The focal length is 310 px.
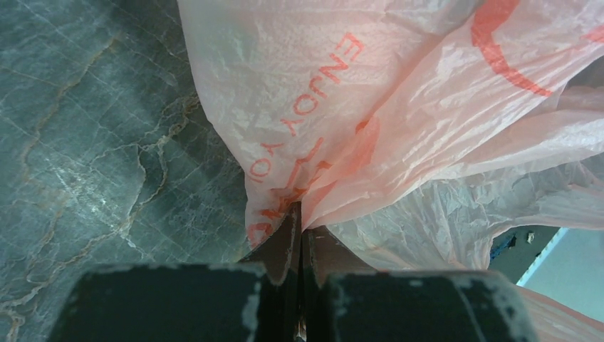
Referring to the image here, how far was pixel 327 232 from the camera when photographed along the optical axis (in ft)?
0.344

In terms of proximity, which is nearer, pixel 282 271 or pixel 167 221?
pixel 282 271

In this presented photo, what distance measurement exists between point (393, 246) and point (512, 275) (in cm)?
16.5

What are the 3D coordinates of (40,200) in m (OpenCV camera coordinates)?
(-0.103, 0.011, 0.118)

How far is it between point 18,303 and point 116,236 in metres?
0.041

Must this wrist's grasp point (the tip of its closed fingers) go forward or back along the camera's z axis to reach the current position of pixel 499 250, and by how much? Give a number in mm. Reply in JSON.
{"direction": "forward", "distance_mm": 113}

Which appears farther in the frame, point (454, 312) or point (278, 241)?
point (278, 241)

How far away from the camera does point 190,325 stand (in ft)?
0.097

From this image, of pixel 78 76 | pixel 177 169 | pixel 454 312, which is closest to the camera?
pixel 454 312

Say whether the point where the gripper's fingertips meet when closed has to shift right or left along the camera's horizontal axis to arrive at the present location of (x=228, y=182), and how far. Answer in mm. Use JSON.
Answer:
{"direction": "left", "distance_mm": 36}

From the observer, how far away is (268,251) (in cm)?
8.8

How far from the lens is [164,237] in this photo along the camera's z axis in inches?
5.57

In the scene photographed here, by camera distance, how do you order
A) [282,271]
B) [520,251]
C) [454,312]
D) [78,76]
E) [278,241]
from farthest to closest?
[520,251], [78,76], [278,241], [282,271], [454,312]

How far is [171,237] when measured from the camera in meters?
0.143

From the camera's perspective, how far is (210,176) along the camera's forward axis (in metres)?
0.146

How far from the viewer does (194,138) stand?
0.140 m

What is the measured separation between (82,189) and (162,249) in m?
0.041

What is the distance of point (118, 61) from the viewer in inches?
4.80

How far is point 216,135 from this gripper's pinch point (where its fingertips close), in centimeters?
5.4

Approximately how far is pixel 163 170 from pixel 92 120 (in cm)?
3.3

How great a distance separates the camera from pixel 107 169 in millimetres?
127

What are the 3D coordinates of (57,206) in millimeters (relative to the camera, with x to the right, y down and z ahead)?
(-99, 13, 121)

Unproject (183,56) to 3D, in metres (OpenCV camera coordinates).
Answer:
(-0.053, -0.050, 0.132)

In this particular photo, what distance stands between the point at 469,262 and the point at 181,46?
22.0cm

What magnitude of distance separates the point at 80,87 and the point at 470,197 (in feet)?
0.731

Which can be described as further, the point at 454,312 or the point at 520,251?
the point at 520,251

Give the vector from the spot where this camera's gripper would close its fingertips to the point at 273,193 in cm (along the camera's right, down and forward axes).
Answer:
(-1.3, -0.9, -1.3)
